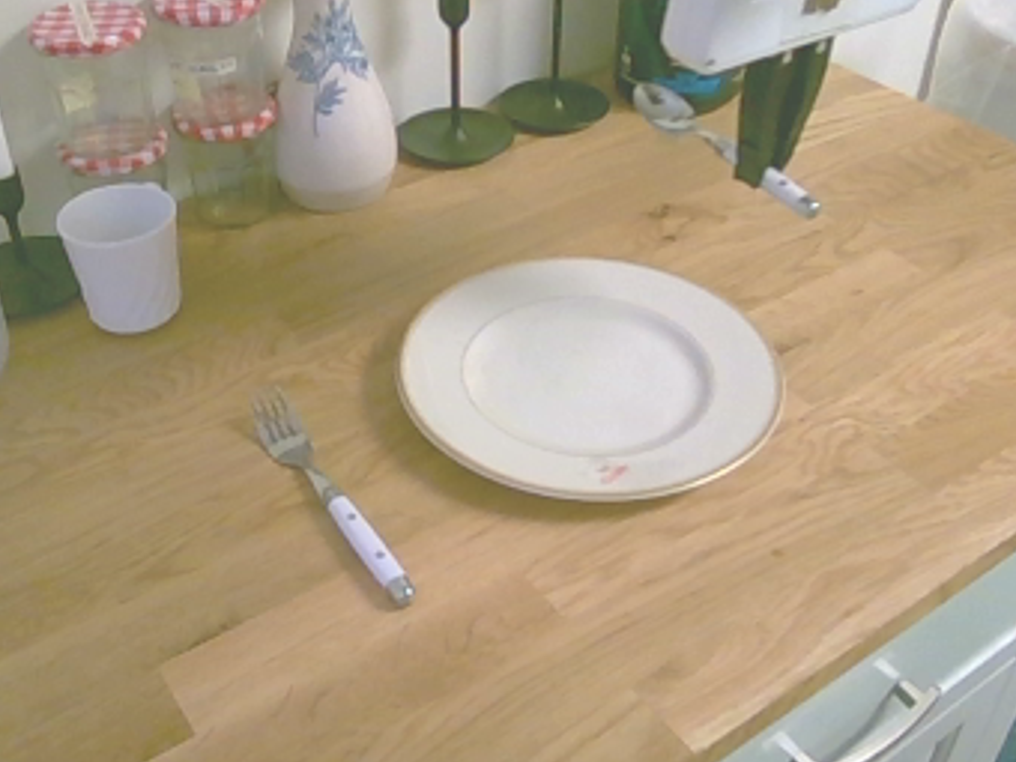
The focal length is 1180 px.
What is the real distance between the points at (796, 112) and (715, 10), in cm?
13.3
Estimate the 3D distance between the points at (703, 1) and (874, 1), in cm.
14.3
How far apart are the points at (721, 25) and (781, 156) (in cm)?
14.5
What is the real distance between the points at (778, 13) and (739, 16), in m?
0.033
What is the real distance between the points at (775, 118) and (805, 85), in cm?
2.8
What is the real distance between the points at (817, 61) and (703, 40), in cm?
11.8
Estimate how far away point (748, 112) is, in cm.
74.9
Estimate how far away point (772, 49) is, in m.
0.689
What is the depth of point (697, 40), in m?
0.655
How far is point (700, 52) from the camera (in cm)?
65.7
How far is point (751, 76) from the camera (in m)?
0.731
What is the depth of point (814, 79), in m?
0.739
